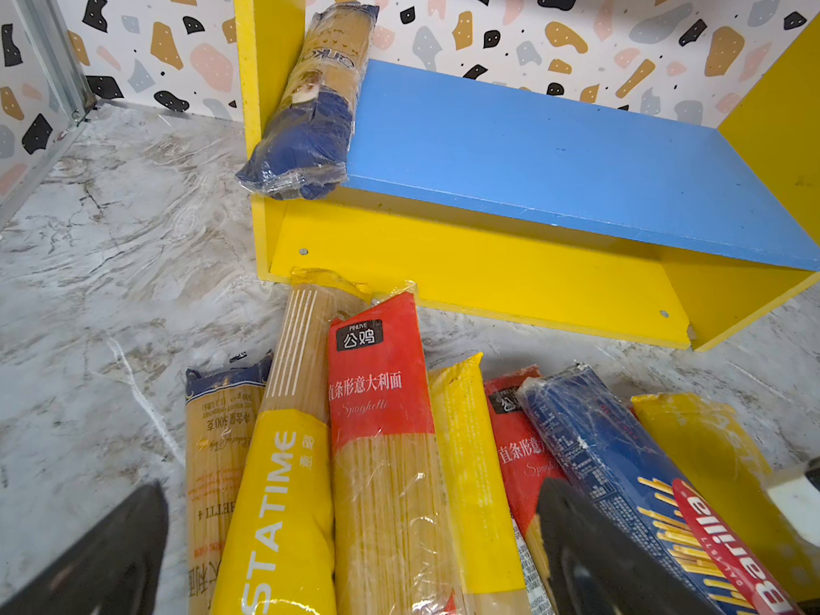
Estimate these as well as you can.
(1) In order to align with the yellow Pastatime bag at (491, 570), should the arm translate left or right?
Solution: Right
(2) From the tips of the fingers, how far forward along the approach axis is the yellow Pastatime bag at (491, 570)?
Solution: Approx. 82 mm
(3) From the camera's perspective on the wrist, up or down to point at the yellow Pastatime bag at (491, 570)?
Solution: Down
